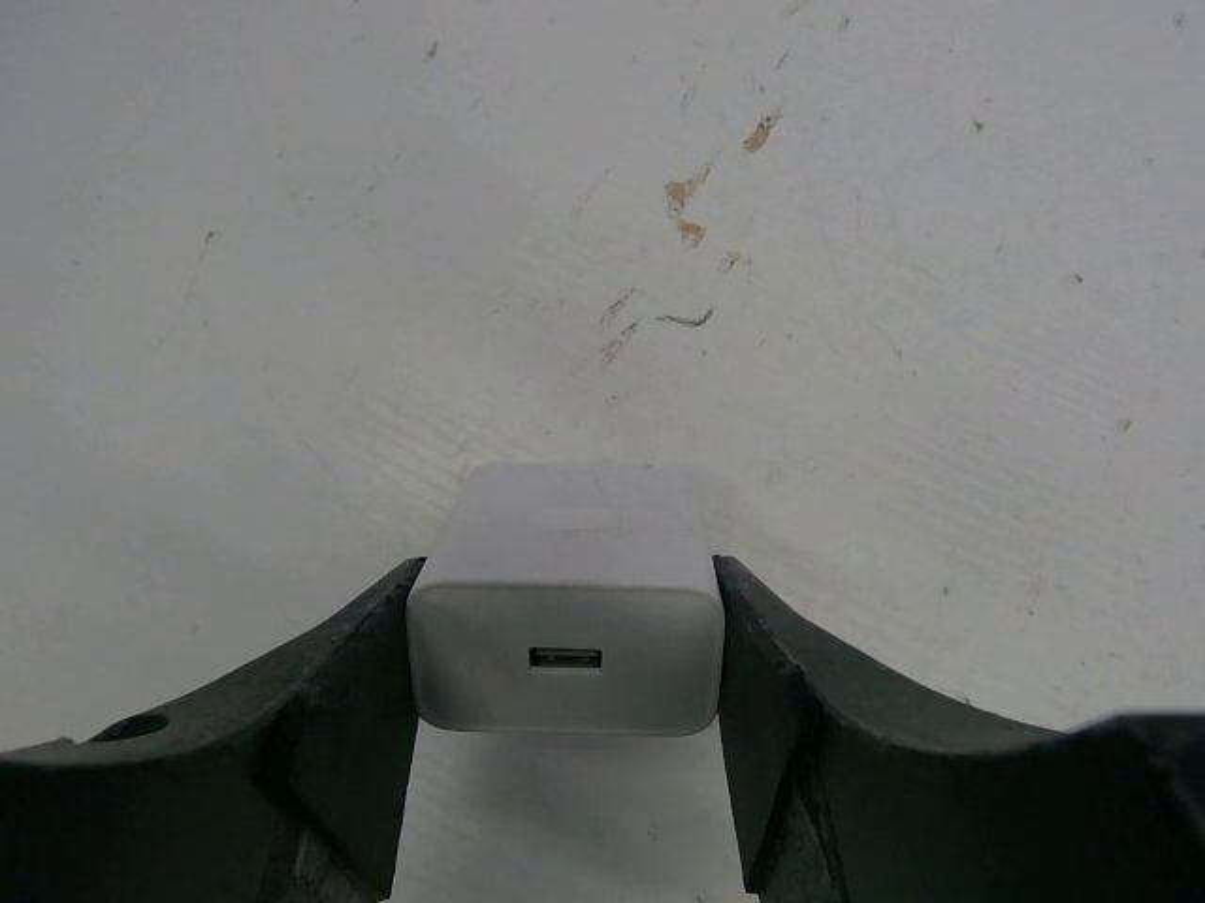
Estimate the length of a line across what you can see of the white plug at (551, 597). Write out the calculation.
True size: about 5.2 cm
Opposite edges: (411, 595), (720, 601)
Apparent size = sqrt((720 - 411)^2 + (601 - 595)^2) = 309 px
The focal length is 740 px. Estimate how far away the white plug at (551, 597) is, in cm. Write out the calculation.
Depth = focal length * true size / apparent size = 740 * 5.2 / 309 = 12.5 cm
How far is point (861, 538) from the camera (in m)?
0.20
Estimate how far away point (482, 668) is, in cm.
12.6
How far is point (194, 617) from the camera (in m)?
0.19
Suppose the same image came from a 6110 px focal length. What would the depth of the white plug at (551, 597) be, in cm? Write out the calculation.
Depth = focal length * true size / apparent size = 6110 * 5.2 / 309 = 102.8 cm
